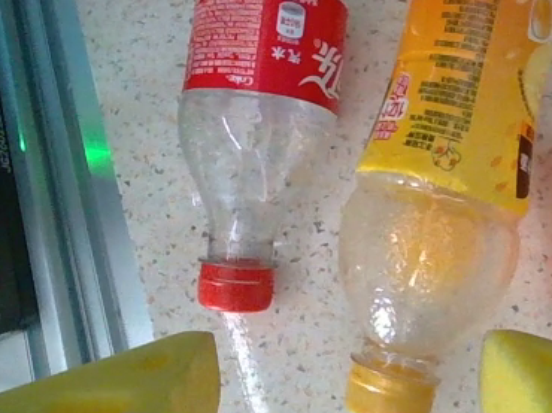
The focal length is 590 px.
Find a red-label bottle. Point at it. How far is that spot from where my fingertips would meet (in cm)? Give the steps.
Where the fingertips would meet: pixel (348, 360), depth ≈ 9.3 cm
Red-label bottle: pixel (266, 54), depth ≈ 21.5 cm
Ahead = object depth − fingertip depth = 21.5 − 9.3 = 12.2 cm
Right of the fingertips ≈ -2.8 cm
Down from the fingertips ≈ -6.7 cm
Distance = √(ahead² + right² + down²) = √(12.2² + (-2.8)² + (-6.7)²) = 14.2 cm
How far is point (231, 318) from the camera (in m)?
0.253
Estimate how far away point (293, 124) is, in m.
0.224
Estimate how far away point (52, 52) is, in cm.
30.8
